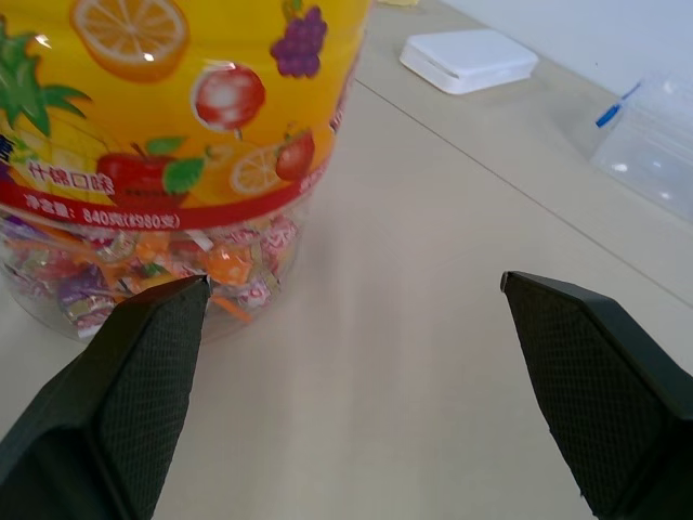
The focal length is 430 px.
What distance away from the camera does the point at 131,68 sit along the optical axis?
0.261 feet

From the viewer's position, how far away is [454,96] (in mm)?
415

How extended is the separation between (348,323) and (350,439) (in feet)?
0.174

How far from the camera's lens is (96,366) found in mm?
61

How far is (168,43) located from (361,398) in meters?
0.144

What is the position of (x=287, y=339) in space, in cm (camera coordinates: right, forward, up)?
(-2.3, 18.7, -3.5)

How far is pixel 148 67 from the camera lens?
0.264 feet

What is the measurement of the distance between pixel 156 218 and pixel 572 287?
0.314ft

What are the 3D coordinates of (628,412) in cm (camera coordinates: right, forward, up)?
(4.2, 6.2, -2.2)

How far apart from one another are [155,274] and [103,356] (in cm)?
8.1

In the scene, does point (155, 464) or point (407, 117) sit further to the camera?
point (407, 117)

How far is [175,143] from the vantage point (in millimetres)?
93

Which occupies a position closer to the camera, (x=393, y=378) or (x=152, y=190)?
(x=152, y=190)

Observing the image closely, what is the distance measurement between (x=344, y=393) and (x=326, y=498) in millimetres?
40

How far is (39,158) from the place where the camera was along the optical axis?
9.0 cm

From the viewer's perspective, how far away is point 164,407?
0.073 metres

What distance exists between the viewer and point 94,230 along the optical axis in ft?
0.352

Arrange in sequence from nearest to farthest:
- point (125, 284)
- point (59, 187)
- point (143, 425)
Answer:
point (143, 425) < point (59, 187) < point (125, 284)

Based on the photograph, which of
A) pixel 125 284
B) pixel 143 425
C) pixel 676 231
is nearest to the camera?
pixel 143 425

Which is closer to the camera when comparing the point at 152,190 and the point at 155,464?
the point at 155,464

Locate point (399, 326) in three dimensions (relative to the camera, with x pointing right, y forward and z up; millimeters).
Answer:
(27, 202, -32)

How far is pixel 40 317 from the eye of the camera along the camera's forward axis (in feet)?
0.549
